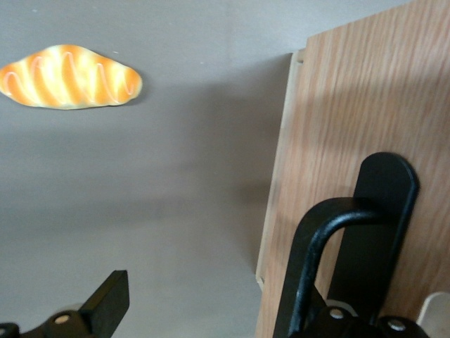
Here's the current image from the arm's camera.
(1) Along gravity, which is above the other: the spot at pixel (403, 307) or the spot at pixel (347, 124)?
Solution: The spot at pixel (403, 307)
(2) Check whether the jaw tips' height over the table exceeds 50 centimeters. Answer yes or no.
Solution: No
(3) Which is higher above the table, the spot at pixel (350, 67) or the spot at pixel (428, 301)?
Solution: The spot at pixel (428, 301)
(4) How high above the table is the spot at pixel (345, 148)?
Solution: About 21.5 centimeters
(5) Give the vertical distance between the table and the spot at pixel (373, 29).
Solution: About 21.0 centimeters
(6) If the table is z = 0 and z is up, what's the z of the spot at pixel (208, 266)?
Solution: About 0.0 centimeters
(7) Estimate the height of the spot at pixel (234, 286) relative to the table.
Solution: About 0.0 centimeters
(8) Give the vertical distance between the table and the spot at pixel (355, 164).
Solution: About 22.5 centimeters
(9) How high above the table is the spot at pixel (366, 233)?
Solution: About 24.7 centimeters
